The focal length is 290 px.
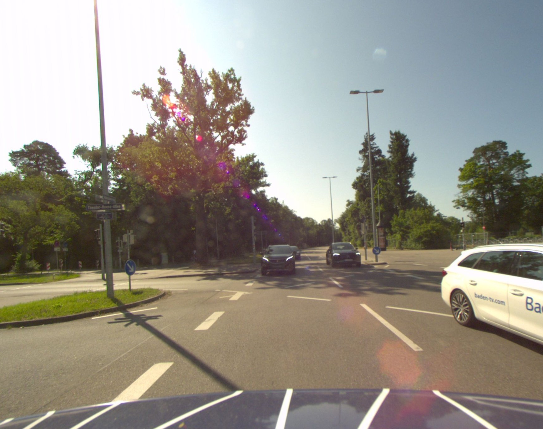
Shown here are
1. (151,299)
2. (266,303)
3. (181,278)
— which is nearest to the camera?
(266,303)

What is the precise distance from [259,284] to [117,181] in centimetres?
4383

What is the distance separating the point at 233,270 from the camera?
19.5 metres

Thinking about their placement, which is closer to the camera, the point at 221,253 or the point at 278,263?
the point at 278,263

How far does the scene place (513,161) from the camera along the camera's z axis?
5509 centimetres

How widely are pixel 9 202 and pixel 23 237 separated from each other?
3.75 metres

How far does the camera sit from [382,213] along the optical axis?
211 ft

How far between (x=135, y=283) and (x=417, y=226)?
135 feet

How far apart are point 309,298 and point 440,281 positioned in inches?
162

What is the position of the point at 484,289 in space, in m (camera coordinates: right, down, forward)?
(3.22, 1.12, 4.01)

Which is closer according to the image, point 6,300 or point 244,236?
point 6,300

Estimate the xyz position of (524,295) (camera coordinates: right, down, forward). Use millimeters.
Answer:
(3246, 1033, 3355)

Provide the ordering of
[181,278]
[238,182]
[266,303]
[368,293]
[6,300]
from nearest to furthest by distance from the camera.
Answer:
[266,303], [368,293], [6,300], [181,278], [238,182]

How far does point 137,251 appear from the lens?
3758 cm

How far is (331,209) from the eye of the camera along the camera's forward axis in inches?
1783

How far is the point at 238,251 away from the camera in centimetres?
5606

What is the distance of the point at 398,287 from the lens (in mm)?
9712

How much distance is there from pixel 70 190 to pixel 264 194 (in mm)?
40284

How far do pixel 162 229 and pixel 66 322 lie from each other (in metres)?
30.6

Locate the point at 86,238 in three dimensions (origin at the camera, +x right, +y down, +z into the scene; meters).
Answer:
(-23.90, 3.36, 38.66)

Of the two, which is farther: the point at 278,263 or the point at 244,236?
the point at 244,236

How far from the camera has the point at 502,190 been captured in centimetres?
5757

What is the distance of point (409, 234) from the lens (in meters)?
45.8
